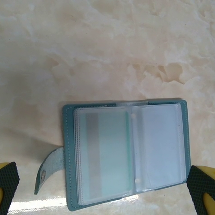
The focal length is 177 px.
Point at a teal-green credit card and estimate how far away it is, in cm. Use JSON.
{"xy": [109, 150], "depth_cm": 18.1}
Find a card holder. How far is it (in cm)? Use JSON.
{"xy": [125, 152], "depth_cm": 18.8}
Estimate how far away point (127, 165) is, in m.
0.19
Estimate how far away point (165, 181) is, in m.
0.20
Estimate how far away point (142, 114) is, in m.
0.20
